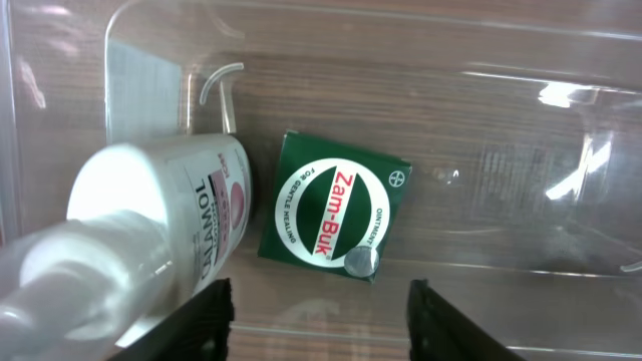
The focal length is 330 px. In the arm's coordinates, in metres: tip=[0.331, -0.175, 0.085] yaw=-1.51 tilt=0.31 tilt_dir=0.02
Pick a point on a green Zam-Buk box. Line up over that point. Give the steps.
Green Zam-Buk box: at (342, 182)
Where the gripper would land: (317, 228)
Offset right in the image ≈ 0.012 m
Offset up in the image ≈ 0.024 m
Image right, in the arm's axes = (cos(yaw), sin(yaw)) = (cos(-1.51), sin(-1.51)) = (0.061, -0.998)
Image up, in the arm's axes = (-sin(yaw), cos(yaw)) = (0.998, 0.061)
Move = offset right × image right + offset up × image up = 0.012 × (0.061, -0.998) + 0.024 × (0.998, 0.061) = (0.025, -0.011) m
Goal = tip + move = (0.331, -0.175) + (0.025, -0.011) = (0.356, -0.186) m
Length of the move = √(0.025² + (-0.011)²) = 0.027 m
Lined up before the move (within 0.02 m)? 0.027 ≥ 0.02, so no
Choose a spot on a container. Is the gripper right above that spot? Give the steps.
Container: at (483, 88)
Where the gripper would land: (317, 228)
Offset right in the image ≈ 0.092 m
Offset up in the image ≈ 0.073 m
Image right, in the arm's axes = (cos(yaw), sin(yaw)) = (cos(-1.51), sin(-1.51)) = (0.061, -0.998)
Image up, in the arm's axes = (-sin(yaw), cos(yaw)) = (0.998, 0.061)
Move = offset right × image right + offset up × image up = 0.092 × (0.061, -0.998) + 0.073 × (0.998, 0.061) = (0.078, -0.087) m
Goal = tip + move = (0.331, -0.175) + (0.078, -0.087) = (0.409, -0.262) m
Length of the move = √(0.078² + (-0.087)²) = 0.117 m
Lined up (within 0.02 m)? 0.117 ≥ 0.02, so no
